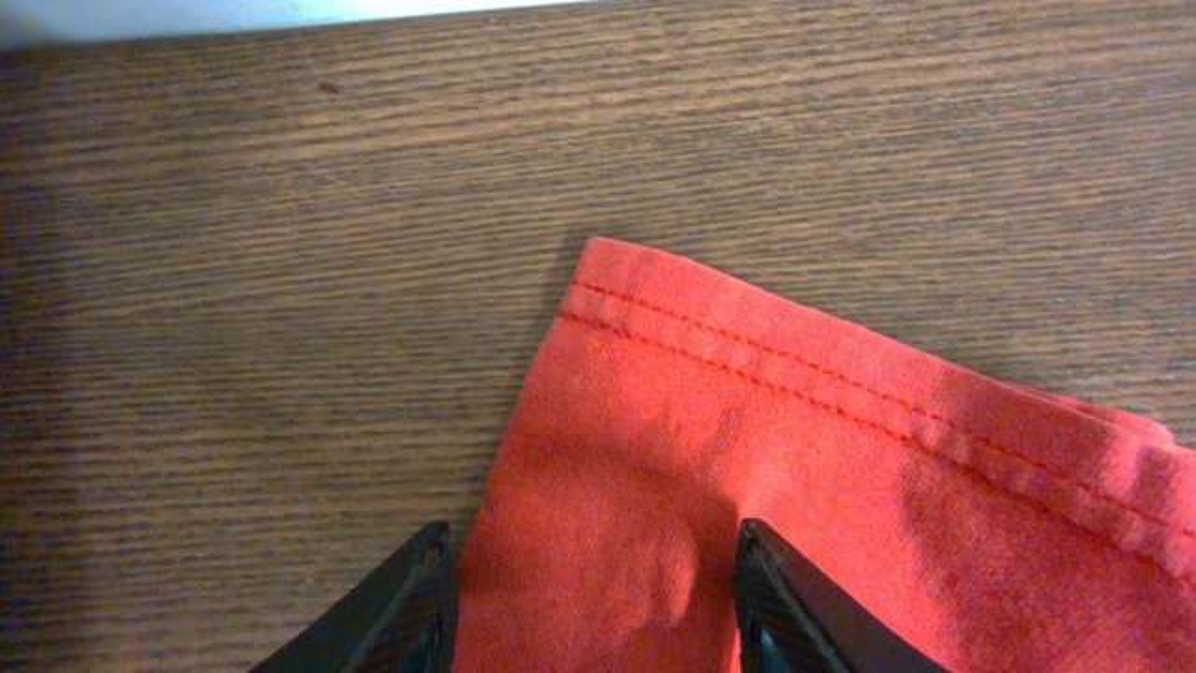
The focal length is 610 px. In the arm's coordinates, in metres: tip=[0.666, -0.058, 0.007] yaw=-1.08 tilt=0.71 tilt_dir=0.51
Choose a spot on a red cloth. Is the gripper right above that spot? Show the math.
Red cloth: pixel (985, 501)
Where the gripper would land: (595, 550)
Gap right in the image ≈ 0.063 m
Gap up in the image ≈ 0.008 m
Image right, in the arm's axes = (cos(yaw), sin(yaw)) = (cos(-1.08), sin(-1.08)) = (0.471, -0.882)
Image up, in the arm's axes = (-sin(yaw), cos(yaw)) = (0.882, 0.471)
Move = gap right × image right + gap up × image up = 0.063 × (0.471, -0.882) + 0.008 × (0.882, 0.471) = (0.037, -0.052) m
New position = tip + move = (0.666, -0.058) + (0.037, -0.052) = (0.703, -0.110) m
Length of the move = √(0.037² + (-0.052)²) = 0.064 m
Lined up (within 0.02 m)? 0.064 ≥ 0.02, so no
